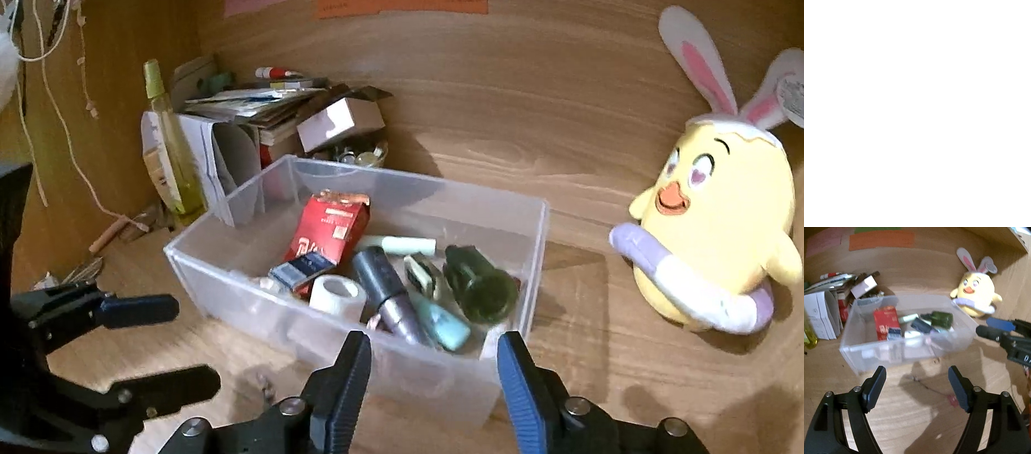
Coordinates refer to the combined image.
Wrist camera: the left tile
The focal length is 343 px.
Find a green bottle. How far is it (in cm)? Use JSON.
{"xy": [481, 284], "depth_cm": 22.1}
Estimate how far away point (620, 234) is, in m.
0.249
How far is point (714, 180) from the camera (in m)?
0.174
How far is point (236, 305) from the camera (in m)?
0.211
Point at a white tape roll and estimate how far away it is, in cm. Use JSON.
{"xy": [338, 293], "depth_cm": 24.8}
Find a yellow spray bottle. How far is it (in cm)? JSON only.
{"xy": [168, 138], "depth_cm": 29.5}
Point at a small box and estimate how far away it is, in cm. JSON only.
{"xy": [341, 125], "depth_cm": 32.7}
